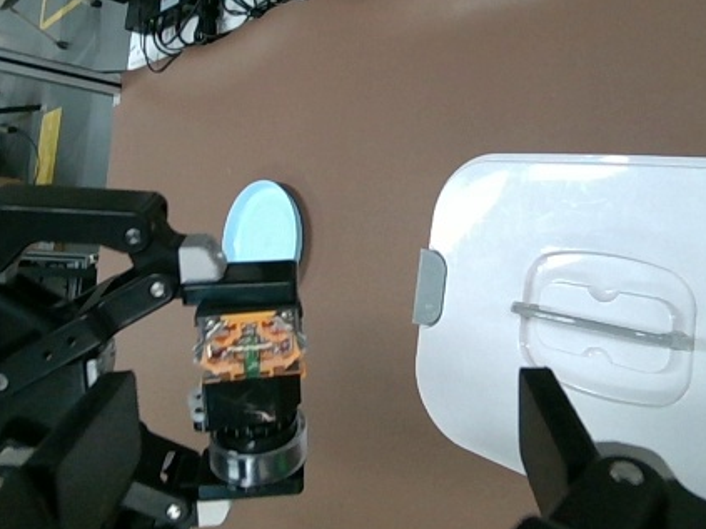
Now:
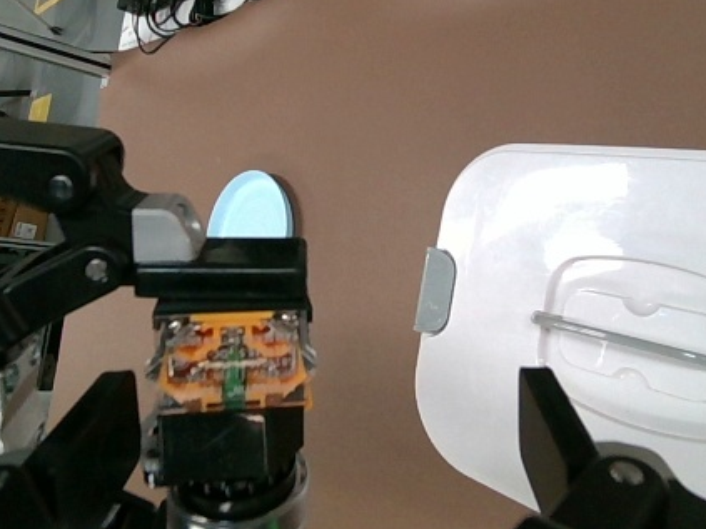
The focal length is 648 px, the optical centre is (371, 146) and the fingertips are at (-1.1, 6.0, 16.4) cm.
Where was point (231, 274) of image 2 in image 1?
[245, 287]
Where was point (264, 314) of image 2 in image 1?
[269, 313]
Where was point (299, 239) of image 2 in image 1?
[293, 258]
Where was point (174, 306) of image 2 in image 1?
[209, 310]
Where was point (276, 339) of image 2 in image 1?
[278, 329]
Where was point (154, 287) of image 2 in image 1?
[195, 299]
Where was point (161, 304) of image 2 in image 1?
[200, 310]
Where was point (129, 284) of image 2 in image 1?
[179, 297]
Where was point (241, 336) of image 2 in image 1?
[255, 328]
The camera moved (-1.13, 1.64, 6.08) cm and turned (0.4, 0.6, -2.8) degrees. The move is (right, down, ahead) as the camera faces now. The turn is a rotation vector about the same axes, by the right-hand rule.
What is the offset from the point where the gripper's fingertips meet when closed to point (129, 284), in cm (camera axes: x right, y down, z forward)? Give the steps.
Same point in image 1: (179, 297)
Lens distortion: small
Without the rotation = (179, 297) rotated by (-0.4, -0.6, 2.8) degrees = (164, 292)
Parallax in x = 164 - 129 = 35 px
Pixels from centre = 164 - 371 = -207 px
Depth = (focal length × move right - pixels from centre × move ahead) / parallax = (648 × (-1.13) - (-207) × 6.08) / 35 = (-732.24 - (-1258.56)) / 35 = 526.32 / 35 = 15.0 cm
Right of the camera = (x - centre x) × depth / focal length = (129 - 371) × 15.0 / 648 = -5.6 cm
Down from the camera = (y - centre y) × depth / focal length = (284 - 146) × 15.0 / 648 = 3.2 cm
Offset = (right, down, depth) - fingertips = (-5.6, 3.2, 15.0) - (-1.1, 6.0, 16.4) = (-4.5, -2.8, -1.4) cm
Between the fingers? no
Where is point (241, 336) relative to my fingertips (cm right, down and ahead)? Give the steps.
Same point in image 1: (255, 328)
Lens distortion: small
Without the rotation = (255, 328) rotated by (-0.4, -0.6, 2.8) degrees = (239, 327)
Parallax in y = 327 - 336 = -9 px, too small to triangulate
Depth by eye ≈ 14.4 cm
Right of the camera = (x - centre x) × depth / focal length = (241 - 371) × 14.4 / 648 = -2.9 cm
Down from the camera = (y - centre y) × depth / focal length = (336 - 146) × 14.4 / 648 = 4.2 cm
Offset = (right, down, depth) - fingertips = (-2.9, 4.2, 14.4) - (-1.1, 6.0, 16.4) = (-1.8, -1.8, -2.0) cm
Between the fingers? no
